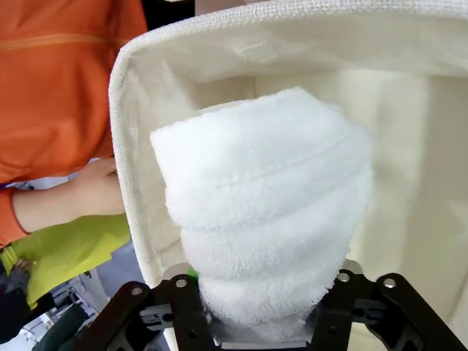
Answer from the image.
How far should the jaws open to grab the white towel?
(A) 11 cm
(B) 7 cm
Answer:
(B) 7 cm
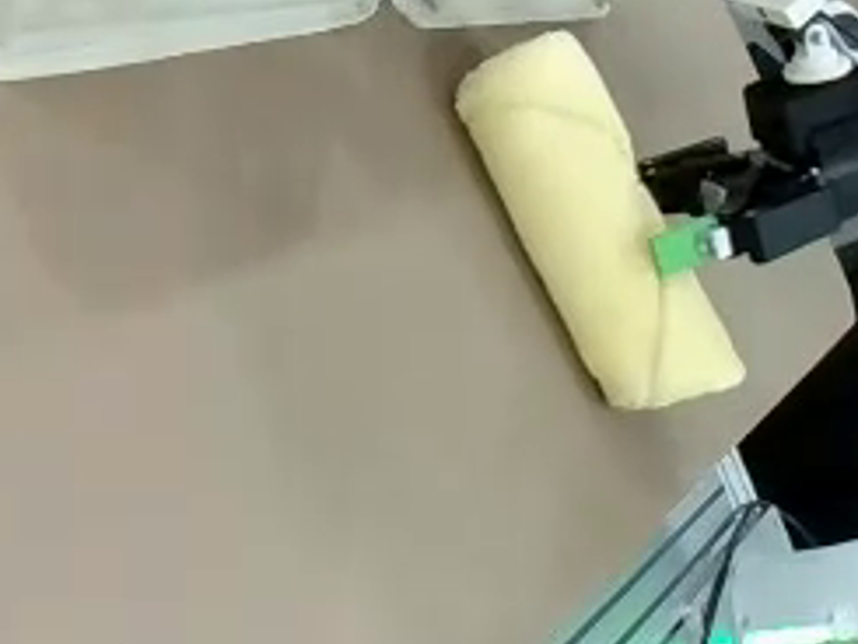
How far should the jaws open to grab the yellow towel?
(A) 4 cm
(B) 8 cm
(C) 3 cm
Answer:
(B) 8 cm
